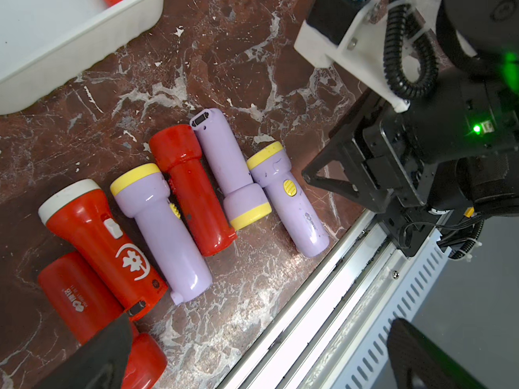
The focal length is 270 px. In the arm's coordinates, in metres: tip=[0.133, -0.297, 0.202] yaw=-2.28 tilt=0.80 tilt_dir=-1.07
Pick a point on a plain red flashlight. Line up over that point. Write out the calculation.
Plain red flashlight: at (76, 299)
Where the gripper would land: (198, 288)
Offset right in the picture ≈ -0.094 m
Offset up in the picture ≈ -0.003 m
Picture right, in the arm's axes = (cos(yaw), sin(yaw)) = (cos(-2.28), sin(-2.28)) = (-0.651, -0.759)
Picture up, in the arm's axes = (-sin(yaw), cos(yaw)) = (0.759, -0.651)
Move = offset right * picture right + offset up * picture up = -0.094 * (-0.651, -0.759) + (-0.003) * (0.759, -0.651) = (0.059, 0.073) m
Goal = tip + move = (0.133, -0.297) + (0.059, 0.073) = (0.192, -0.224) m
Distance to move = sqrt(0.059^2 + 0.073^2) = 0.094 m
Lined up before moving (within 0.02 m)? 0.094 >= 0.02, so no
